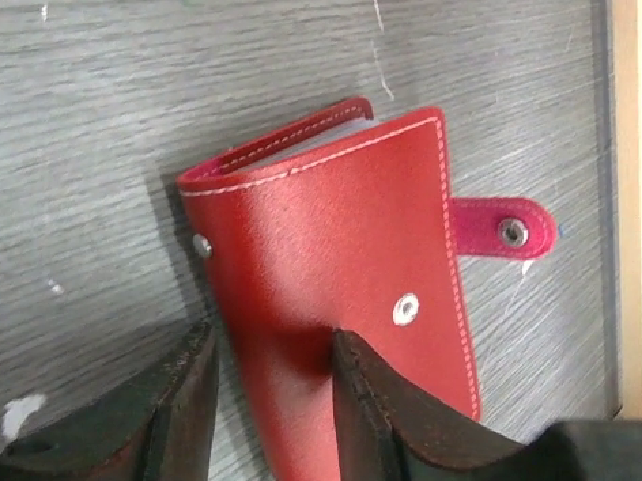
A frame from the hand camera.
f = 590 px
Q1. How far does the arm still need to advance before the fingertips are even with the card holder located at (335, 228)? Tell me briefly.
A1. The card holder located at (335, 228): 2 centimetres.

Q2. Does the card holder located at (335, 228) lie on the left-hand or right-hand side of the gripper? Tell me briefly.
A2. Right, I think.

